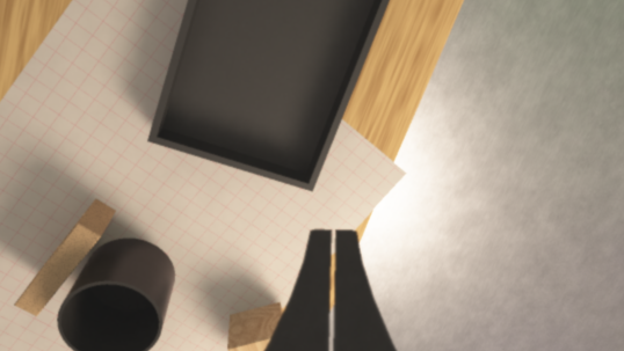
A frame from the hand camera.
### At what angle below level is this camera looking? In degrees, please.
68

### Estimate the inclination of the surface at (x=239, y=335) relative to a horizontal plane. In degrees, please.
90

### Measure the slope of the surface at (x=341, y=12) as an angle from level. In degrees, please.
0

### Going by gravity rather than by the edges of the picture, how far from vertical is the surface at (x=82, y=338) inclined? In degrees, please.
0

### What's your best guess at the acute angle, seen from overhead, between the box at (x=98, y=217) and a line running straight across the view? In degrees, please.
50

